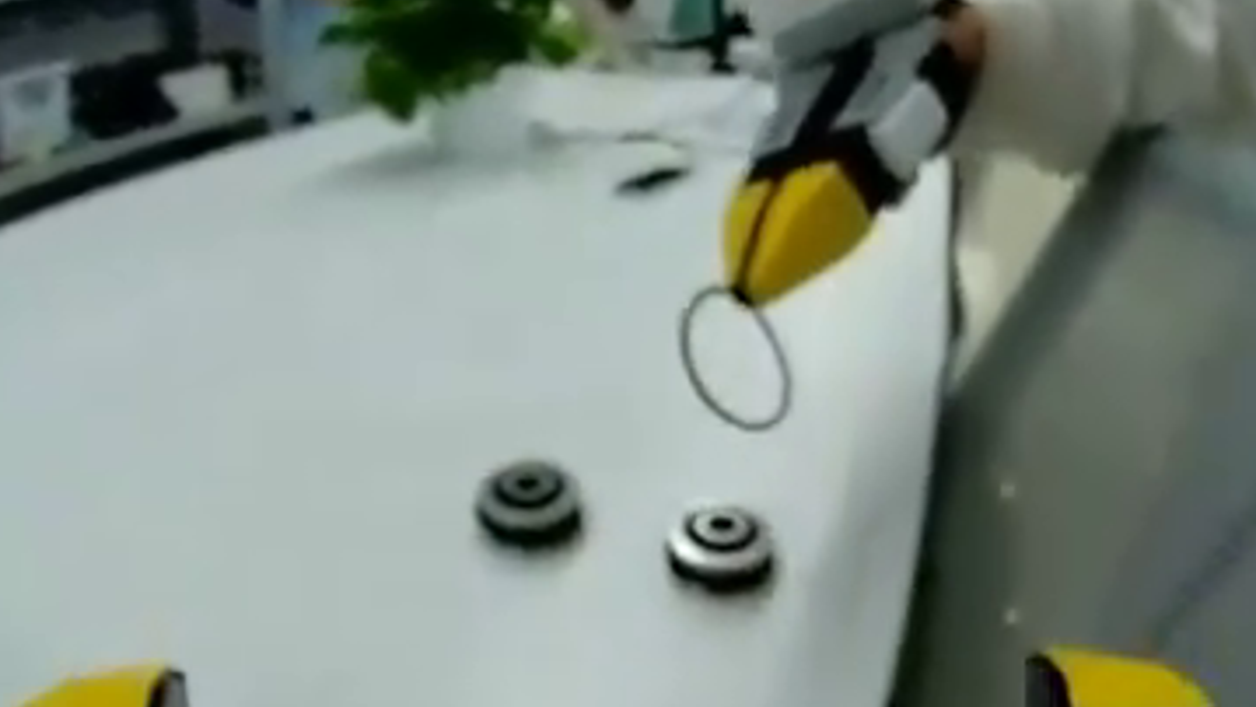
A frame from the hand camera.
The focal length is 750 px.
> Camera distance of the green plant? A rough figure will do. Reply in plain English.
From where the picture was taken, the green plant is about 86 centimeters away.
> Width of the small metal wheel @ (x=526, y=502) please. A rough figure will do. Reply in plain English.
From the image, the width of the small metal wheel @ (x=526, y=502) is estimated at 4 centimeters.
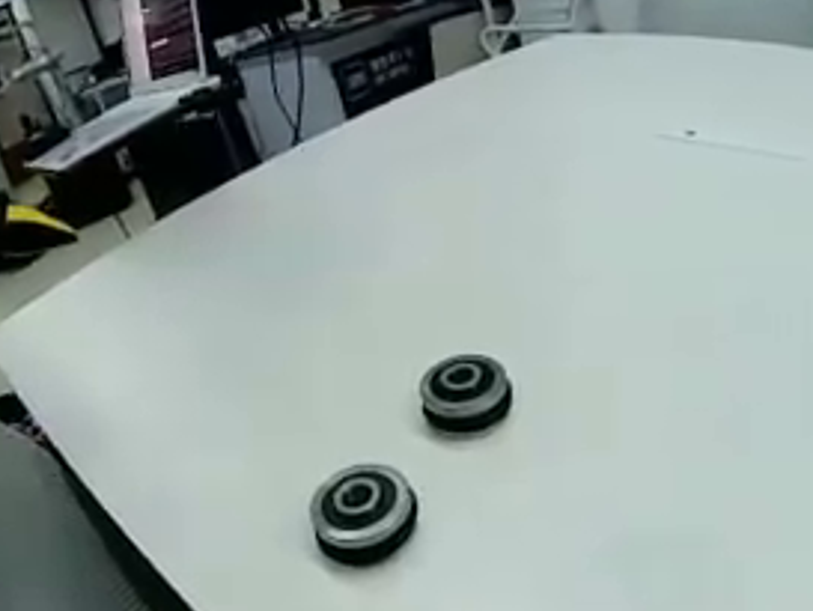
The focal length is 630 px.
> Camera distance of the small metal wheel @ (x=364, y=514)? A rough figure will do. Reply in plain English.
From where the picture was taken, the small metal wheel @ (x=364, y=514) is about 25 centimeters away.
